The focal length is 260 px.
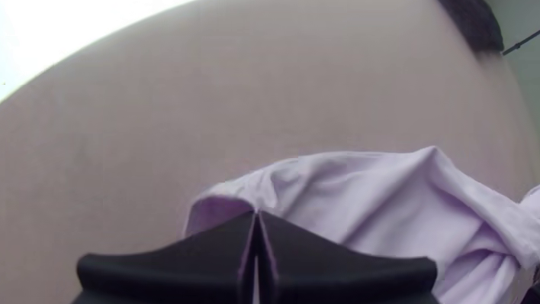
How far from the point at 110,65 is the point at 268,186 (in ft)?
0.43

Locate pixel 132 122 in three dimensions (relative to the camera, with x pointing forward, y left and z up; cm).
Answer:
(14.2, 8.2, 1.8)

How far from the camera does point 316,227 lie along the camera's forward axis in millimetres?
148

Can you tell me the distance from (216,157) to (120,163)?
58 millimetres

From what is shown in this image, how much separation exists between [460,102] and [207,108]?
0.32m

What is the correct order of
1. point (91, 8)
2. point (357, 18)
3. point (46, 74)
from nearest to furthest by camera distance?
point (46, 74) → point (91, 8) → point (357, 18)

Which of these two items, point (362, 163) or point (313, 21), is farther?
point (313, 21)

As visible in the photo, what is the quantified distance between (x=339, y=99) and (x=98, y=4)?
24.5 centimetres

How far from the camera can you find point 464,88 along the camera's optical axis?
11.66 inches

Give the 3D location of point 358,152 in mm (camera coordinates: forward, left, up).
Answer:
(190, -67, 0)

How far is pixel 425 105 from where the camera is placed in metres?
0.24

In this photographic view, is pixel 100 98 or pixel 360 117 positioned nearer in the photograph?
pixel 100 98

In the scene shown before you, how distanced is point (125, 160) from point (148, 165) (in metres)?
0.01

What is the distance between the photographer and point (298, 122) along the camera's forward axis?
180mm

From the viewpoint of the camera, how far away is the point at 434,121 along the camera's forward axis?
24.0 centimetres

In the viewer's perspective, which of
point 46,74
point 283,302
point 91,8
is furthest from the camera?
point 91,8

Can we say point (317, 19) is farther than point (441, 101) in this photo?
No

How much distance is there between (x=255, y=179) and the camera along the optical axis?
0.486 feet

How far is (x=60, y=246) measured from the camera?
107mm

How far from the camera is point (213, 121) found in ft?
0.52

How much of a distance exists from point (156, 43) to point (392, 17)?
0.895ft

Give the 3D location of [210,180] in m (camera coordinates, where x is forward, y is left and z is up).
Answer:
(0.149, 0.034, -0.017)

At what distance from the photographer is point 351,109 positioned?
0.658 feet
